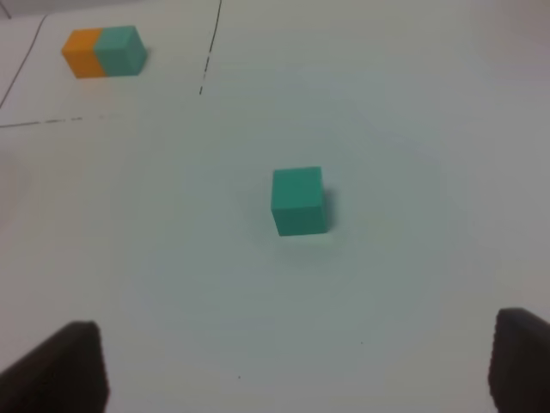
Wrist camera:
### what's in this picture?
a pale tabletop with a teal block in the middle, an orange block and another teal one side by side at the top left, some thin dark lines on the surface, and two dark blurry gripper fingers at the bottom corners.

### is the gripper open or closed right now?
it's open

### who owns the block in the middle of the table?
i can't tell who owns it from the photo.

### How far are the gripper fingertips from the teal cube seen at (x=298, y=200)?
About 28.6 cm

